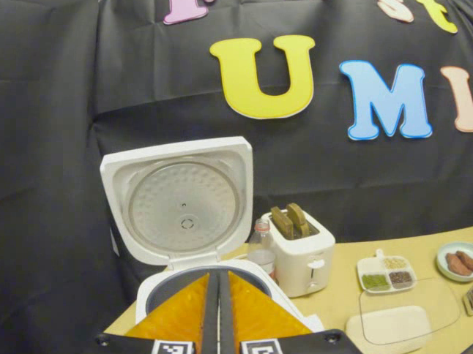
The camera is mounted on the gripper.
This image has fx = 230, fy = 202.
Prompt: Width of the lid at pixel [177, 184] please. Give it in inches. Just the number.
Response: 10.3

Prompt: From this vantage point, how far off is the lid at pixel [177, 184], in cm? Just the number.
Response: 39.6

